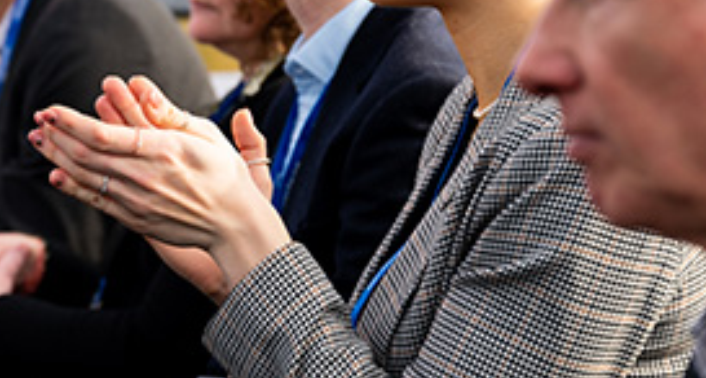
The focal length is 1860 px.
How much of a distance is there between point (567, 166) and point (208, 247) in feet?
1.25

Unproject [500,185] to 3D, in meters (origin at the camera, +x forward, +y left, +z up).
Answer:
(1.71, -0.13, 0.00)

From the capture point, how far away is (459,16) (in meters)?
2.05

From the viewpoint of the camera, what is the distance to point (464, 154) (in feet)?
6.22

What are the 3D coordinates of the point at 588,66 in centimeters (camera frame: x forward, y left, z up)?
(115, -14, 8)

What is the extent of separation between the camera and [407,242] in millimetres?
1897

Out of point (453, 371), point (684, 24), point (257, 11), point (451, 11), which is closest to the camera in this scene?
point (684, 24)

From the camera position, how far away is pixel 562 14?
1173 millimetres

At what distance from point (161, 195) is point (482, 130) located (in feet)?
1.05

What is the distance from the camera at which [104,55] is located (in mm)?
3157

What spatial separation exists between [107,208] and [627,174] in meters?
0.82

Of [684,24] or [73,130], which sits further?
[73,130]

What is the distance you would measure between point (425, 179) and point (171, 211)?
0.96ft

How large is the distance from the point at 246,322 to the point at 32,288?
4.36ft

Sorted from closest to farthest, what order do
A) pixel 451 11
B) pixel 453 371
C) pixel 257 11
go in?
pixel 453 371 < pixel 451 11 < pixel 257 11

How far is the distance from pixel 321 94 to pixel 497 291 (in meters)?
0.78

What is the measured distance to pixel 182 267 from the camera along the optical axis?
2.01 meters

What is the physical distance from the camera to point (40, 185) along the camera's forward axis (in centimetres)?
313

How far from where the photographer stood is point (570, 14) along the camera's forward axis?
3.83 feet

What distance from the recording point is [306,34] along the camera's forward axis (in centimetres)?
263

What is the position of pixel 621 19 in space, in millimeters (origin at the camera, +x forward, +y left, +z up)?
(1113, -158, 100)

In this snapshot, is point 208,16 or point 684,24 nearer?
point 684,24

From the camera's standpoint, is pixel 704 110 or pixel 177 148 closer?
pixel 704 110
